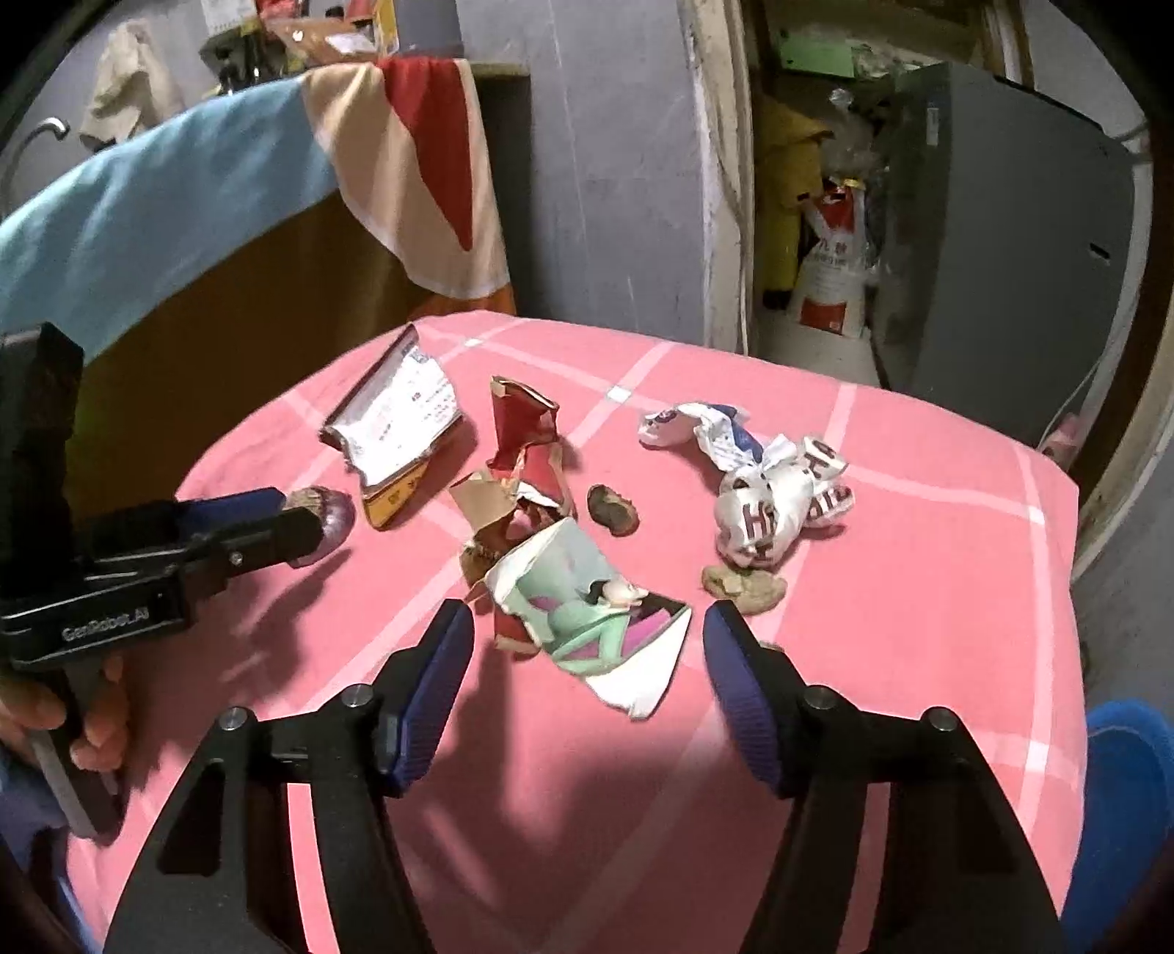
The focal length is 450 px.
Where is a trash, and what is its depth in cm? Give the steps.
Location: (605, 630)
Edges: (510, 552), (672, 674)
Size in pixels = sqrt((672 - 510)^2 + (674 - 552)^2) = 203 px
Physical size ≈ 5.9 cm
Distance = focal length * physical size / size in pixels = 450 * 5.9 / 203 = 13.1 cm
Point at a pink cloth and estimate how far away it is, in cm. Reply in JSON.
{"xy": [560, 826], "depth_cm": 9.3}
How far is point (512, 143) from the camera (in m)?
0.459
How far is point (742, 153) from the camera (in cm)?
38.8
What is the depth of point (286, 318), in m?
0.274
